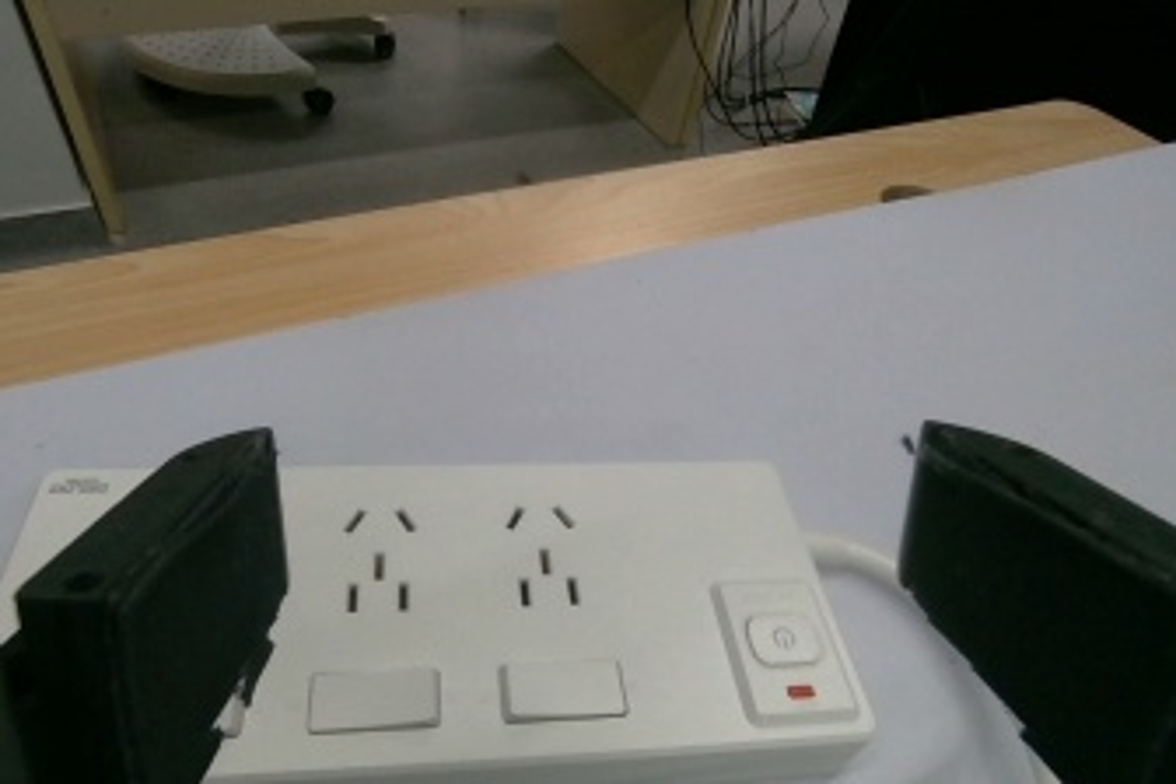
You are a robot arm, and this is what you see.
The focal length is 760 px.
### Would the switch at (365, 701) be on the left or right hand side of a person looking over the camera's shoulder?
left

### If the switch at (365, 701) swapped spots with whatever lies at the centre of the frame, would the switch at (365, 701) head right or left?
right

